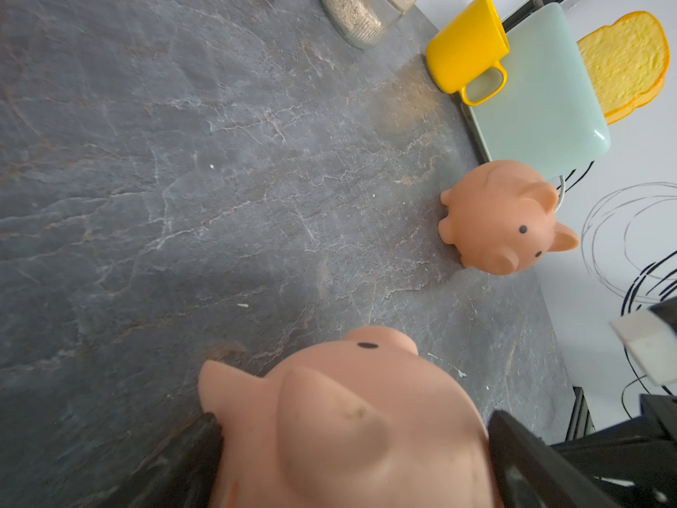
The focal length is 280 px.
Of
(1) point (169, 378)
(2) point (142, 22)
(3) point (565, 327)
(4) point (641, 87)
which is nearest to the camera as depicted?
(1) point (169, 378)

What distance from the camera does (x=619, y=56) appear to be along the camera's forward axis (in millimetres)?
370

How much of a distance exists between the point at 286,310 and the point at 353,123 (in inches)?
7.00

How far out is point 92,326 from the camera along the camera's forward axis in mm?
109

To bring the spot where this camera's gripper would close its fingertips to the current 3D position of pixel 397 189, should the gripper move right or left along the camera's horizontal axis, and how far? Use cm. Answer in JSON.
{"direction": "right", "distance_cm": 5.4}

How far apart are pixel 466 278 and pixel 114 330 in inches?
12.95

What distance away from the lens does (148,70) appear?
149 mm

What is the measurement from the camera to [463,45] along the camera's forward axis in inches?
15.50

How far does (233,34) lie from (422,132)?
245 mm

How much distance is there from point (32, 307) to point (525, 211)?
0.318 m

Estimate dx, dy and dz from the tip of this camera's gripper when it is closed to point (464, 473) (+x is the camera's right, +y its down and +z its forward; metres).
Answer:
(0.031, 0.007, -0.017)

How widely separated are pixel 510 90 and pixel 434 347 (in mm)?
396

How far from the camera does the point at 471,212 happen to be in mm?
284

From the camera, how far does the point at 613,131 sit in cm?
50.8

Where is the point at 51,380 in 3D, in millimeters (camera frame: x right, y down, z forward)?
(-95, 40, 99)

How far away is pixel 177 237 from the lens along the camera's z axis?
13.7 cm

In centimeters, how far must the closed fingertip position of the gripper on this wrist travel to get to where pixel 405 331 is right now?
14.6

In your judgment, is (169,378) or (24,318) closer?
(24,318)

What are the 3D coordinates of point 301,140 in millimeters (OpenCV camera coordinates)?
(-26, -77, 210)

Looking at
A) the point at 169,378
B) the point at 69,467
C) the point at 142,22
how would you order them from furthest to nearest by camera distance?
the point at 142,22 > the point at 169,378 > the point at 69,467

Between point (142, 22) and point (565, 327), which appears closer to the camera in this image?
point (142, 22)

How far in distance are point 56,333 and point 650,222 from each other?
30.03 inches

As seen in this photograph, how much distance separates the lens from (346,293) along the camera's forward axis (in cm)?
19.8

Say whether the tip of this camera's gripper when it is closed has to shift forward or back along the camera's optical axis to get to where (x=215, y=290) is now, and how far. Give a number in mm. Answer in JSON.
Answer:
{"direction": "forward", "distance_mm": 47}

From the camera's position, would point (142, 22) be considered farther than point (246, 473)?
Yes

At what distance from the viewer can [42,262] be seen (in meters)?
0.105

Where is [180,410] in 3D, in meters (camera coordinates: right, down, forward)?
(-0.065, 0.060, 0.119)
